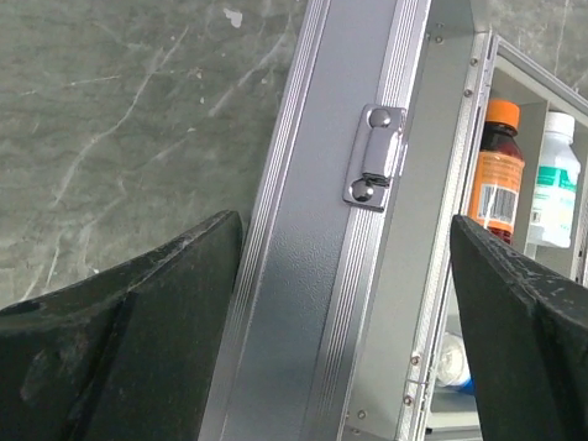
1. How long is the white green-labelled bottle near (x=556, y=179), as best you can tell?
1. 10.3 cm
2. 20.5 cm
1. 10.3 cm
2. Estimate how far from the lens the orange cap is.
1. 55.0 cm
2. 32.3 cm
2. 32.3 cm
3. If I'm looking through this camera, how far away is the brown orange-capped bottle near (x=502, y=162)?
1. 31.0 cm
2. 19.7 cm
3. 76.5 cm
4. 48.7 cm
1. 31.0 cm
